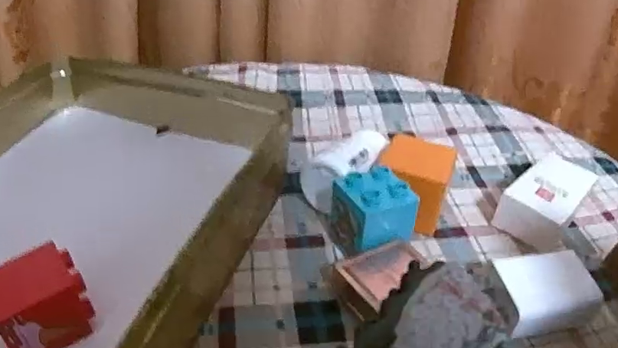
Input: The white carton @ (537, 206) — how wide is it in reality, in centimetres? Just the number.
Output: 4.0
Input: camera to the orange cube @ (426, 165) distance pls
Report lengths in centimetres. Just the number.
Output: 25.0
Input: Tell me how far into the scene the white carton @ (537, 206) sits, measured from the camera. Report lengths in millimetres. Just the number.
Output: 255
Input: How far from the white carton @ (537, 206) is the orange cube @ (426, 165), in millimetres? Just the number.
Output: 68
